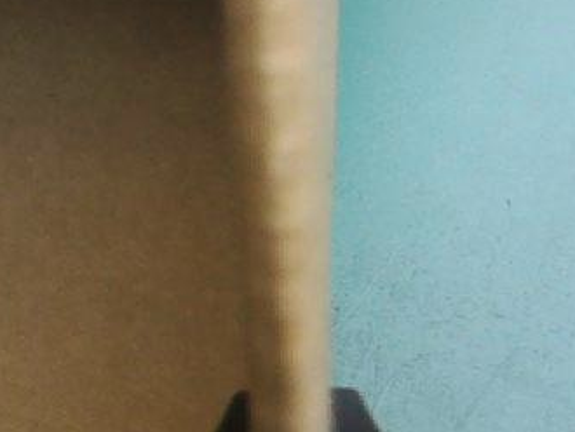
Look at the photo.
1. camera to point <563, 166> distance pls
That's 504 mm.
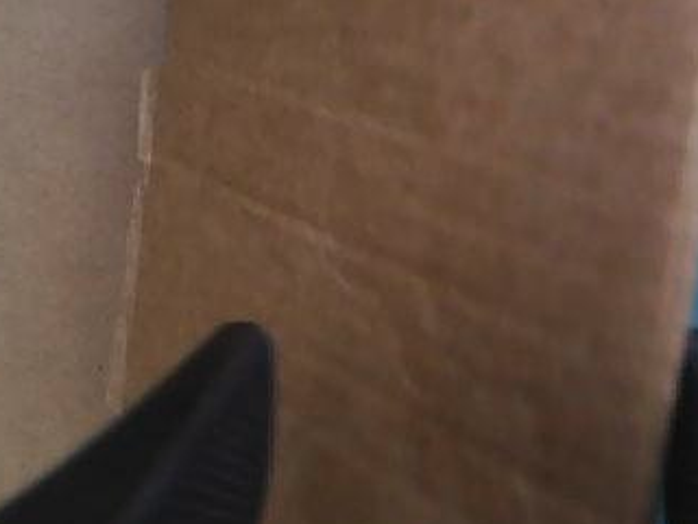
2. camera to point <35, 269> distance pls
That's 224 mm.
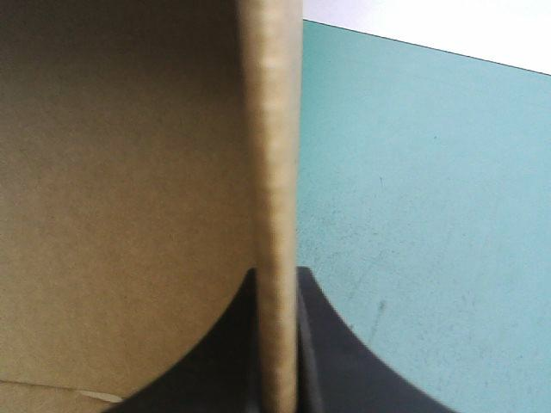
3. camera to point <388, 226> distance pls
That's 473 mm.
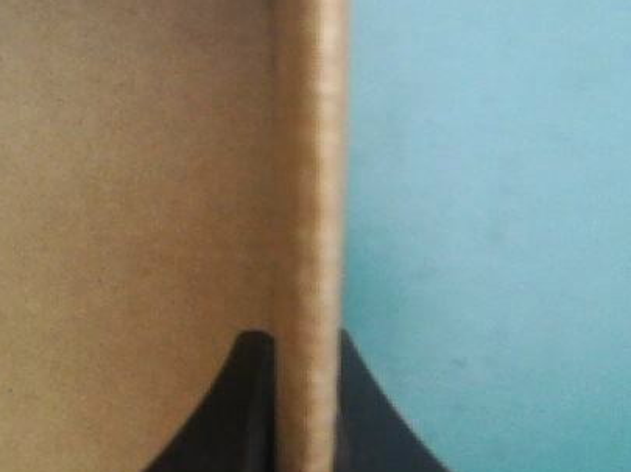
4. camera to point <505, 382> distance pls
That's 234 mm.
